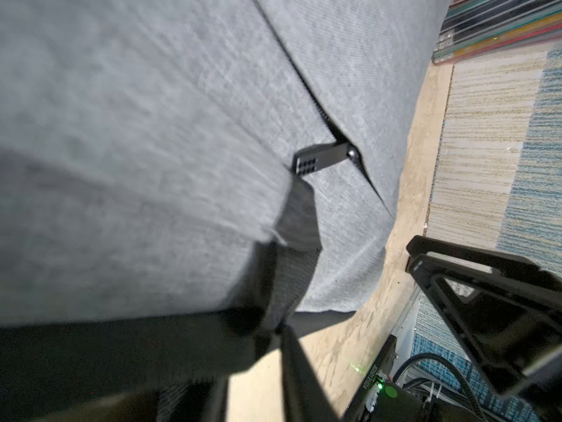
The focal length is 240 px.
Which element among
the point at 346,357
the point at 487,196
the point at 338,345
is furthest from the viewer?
the point at 487,196

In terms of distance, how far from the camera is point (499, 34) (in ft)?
0.851

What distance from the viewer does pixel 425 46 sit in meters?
0.171

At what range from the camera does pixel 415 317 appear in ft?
1.913

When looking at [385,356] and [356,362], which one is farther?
[385,356]

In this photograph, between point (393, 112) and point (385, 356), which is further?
point (385, 356)

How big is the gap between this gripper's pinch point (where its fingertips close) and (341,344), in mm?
188

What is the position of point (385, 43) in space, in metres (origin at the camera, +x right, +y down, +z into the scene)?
(0.052, -0.079, 0.122)

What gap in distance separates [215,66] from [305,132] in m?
0.044

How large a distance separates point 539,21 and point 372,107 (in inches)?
9.85

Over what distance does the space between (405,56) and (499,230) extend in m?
0.482

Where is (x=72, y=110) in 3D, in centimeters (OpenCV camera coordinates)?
(-4.2, -1.9, 4.3)

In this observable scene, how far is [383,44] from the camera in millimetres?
121

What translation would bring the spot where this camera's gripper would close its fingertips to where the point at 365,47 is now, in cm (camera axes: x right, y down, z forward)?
(4.7, -11.8, 1.3)

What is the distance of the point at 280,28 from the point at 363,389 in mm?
418

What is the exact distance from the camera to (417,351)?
2.015ft

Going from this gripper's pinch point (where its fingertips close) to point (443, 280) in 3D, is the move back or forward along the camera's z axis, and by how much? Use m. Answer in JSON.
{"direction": "forward", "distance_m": 0.084}

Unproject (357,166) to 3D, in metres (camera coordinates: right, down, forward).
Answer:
(0.041, -0.023, 0.133)

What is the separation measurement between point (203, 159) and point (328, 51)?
6.5cm

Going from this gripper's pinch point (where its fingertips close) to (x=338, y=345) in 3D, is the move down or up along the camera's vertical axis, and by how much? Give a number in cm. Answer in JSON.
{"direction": "down", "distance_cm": 7.6}

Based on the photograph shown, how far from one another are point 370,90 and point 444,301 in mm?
143

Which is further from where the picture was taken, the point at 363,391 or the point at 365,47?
the point at 363,391

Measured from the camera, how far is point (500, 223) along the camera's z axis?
18.61 inches

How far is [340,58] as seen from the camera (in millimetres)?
97

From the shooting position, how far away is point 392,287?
0.363 meters

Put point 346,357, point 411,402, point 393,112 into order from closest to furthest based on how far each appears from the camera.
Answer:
point 393,112
point 346,357
point 411,402

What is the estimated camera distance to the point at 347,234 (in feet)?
0.459
